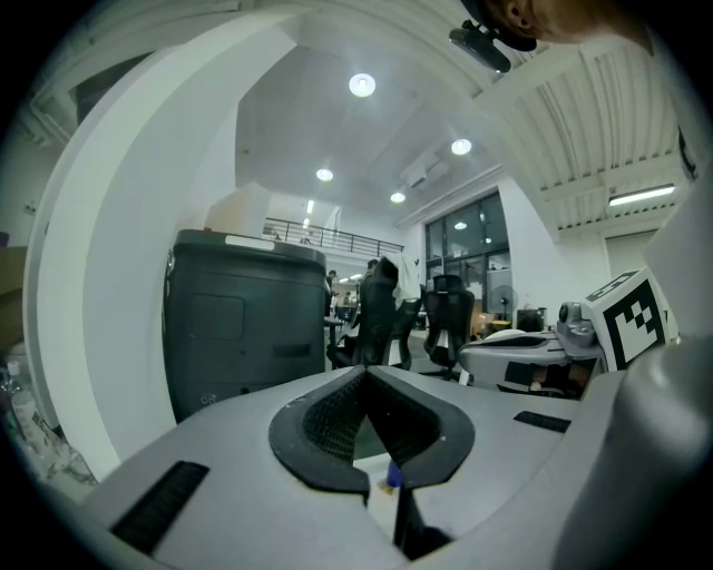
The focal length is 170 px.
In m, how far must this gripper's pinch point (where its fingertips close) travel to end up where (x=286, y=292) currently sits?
0.46

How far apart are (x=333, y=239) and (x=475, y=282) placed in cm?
503.4

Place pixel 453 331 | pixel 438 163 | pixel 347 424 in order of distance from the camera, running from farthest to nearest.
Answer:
pixel 438 163
pixel 453 331
pixel 347 424

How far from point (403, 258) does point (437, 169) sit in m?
5.08

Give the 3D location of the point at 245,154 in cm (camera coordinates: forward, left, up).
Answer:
(373.0, 351.7, 393.3)

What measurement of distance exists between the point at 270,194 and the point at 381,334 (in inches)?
67.30

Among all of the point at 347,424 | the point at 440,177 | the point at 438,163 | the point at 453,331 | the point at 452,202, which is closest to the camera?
the point at 347,424

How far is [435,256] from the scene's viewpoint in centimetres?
618.3

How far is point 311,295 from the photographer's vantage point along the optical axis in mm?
558

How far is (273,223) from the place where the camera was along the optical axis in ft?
17.71

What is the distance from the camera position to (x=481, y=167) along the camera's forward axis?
3749mm

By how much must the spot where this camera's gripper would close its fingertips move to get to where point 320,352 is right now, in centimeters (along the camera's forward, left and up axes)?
(46.1, 15.9, -19.1)

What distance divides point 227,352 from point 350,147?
17.174 feet

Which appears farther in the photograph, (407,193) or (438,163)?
(407,193)

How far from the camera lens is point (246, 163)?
4.02 metres

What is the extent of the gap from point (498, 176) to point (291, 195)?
677.6cm

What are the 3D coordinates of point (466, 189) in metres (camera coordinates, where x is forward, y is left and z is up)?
(4.498, -3.319, 3.033)

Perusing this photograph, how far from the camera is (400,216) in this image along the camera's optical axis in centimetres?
674.0

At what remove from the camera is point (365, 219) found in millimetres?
6564

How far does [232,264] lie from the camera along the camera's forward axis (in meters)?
0.41

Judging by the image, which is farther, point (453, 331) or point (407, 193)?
point (407, 193)

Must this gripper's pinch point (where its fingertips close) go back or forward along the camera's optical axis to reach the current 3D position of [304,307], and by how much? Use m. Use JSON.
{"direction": "forward", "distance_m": 0.422}

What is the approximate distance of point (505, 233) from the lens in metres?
3.76

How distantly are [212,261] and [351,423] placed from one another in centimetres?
54.3

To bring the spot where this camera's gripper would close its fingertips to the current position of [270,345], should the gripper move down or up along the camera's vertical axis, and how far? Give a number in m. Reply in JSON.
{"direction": "down", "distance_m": 0.130}

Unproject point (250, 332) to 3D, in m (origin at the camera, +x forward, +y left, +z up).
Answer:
(0.425, 0.323, -0.139)

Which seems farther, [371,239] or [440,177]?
[371,239]
